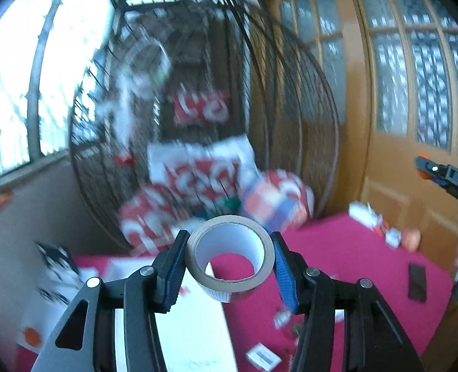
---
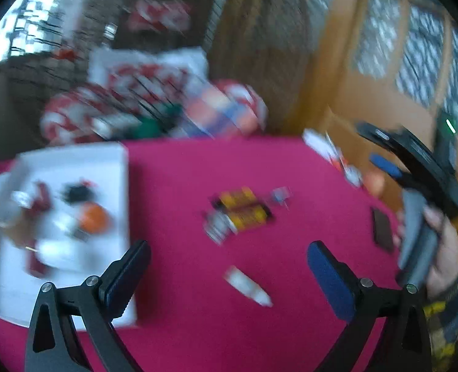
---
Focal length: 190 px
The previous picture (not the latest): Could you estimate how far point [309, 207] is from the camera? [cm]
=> 61.6 centimeters.
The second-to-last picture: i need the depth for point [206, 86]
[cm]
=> 97.3 centimeters.
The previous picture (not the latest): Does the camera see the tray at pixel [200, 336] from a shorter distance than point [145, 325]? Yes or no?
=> No.
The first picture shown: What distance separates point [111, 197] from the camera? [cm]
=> 60.1 centimeters.
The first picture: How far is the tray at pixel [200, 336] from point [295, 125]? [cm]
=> 92.4 centimeters.
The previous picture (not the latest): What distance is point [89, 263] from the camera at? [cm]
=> 39.3 centimeters.
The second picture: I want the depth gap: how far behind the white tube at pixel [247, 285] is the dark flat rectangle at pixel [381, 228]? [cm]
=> 14.7 centimeters.
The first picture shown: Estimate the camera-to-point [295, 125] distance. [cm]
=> 87.2 centimeters.
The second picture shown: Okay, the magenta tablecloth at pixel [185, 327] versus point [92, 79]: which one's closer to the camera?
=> The magenta tablecloth at pixel [185, 327].
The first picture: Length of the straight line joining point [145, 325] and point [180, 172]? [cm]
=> 86.1 centimeters.
